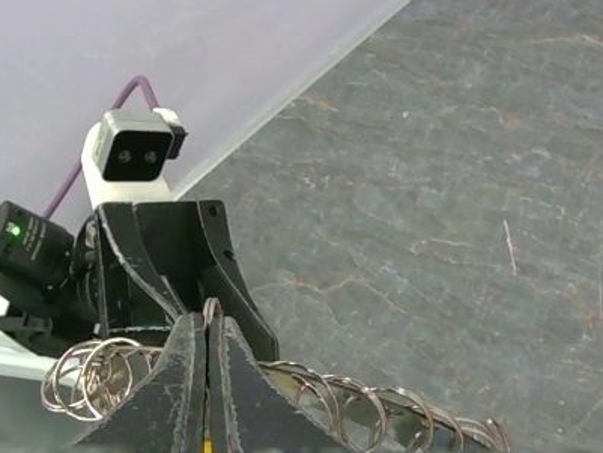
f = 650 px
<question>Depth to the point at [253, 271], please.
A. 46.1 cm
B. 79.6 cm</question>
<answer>B</answer>
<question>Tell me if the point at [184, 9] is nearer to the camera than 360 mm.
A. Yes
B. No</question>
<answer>B</answer>
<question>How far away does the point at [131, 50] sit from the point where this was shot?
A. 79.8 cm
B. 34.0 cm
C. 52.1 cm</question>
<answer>A</answer>
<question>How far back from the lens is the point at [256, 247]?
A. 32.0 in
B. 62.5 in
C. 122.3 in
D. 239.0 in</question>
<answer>A</answer>
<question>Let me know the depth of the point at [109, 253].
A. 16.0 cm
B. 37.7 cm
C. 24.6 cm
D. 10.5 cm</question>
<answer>B</answer>
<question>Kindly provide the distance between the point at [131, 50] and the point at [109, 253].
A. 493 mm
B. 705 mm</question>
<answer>A</answer>
